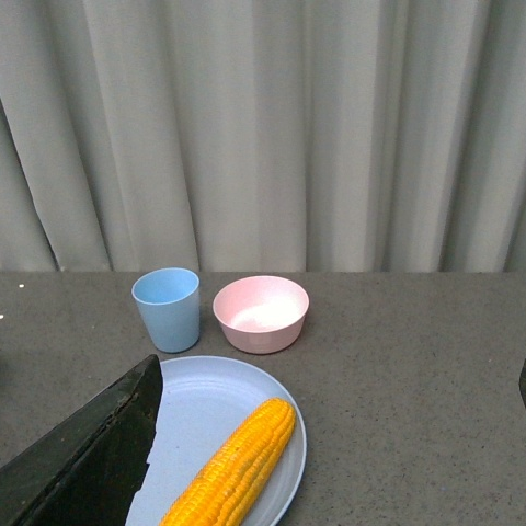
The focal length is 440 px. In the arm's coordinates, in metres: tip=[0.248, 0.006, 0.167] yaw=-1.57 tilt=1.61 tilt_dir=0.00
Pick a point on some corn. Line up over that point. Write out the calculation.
Corn: at (227, 487)
Spot straight below the gripper: below the picture
Error right in the picture ~ -0.069 m
Error up in the picture ~ 0.138 m
Picture right, in the arm's axes = (cos(yaw), sin(yaw)) = (cos(-1.57), sin(-1.57)) = (0.001, -1.000)
Picture up, in the arm's axes = (-sin(yaw), cos(yaw)) = (1.000, 0.001)
Move = error right * picture right + error up * picture up = -0.069 * (0.001, -1.000) + 0.138 * (1.000, 0.001) = (0.138, 0.069) m
New position = tip + move = (0.248, 0.006) + (0.138, 0.069) = (0.386, 0.075) m
Distance to move = sqrt(0.138**2 + 0.069**2) = 0.154 m
Already lined up (within 0.02 m)? 0.154 >= 0.02, so no
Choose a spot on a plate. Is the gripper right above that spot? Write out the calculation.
Plate: at (210, 391)
Spot straight below the gripper: below the picture
Error right in the picture ~ -0.110 m
Error up in the picture ~ 0.279 m
Picture right, in the arm's axes = (cos(yaw), sin(yaw)) = (cos(-1.57), sin(-1.57)) = (0.001, -1.000)
Picture up, in the arm's axes = (-sin(yaw), cos(yaw)) = (1.000, 0.001)
Move = error right * picture right + error up * picture up = -0.110 * (0.001, -1.000) + 0.279 * (1.000, 0.001) = (0.279, 0.110) m
New position = tip + move = (0.248, 0.006) + (0.279, 0.110) = (0.527, 0.116) m
Distance to move = sqrt(0.279**2 + 0.110**2) = 0.300 m
Lined up (within 0.02 m)? 0.300 >= 0.02, so no
